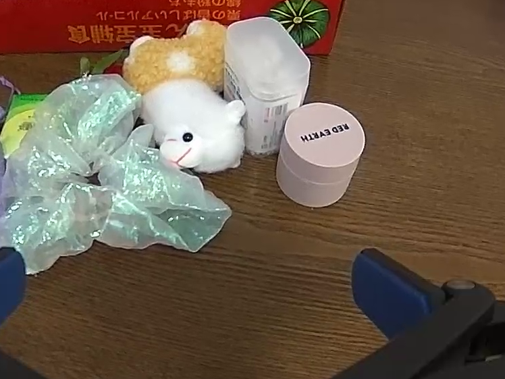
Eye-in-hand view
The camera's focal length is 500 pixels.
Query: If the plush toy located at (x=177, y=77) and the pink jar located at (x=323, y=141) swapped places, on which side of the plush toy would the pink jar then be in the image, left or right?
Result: left
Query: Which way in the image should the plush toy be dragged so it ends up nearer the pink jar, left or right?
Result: right
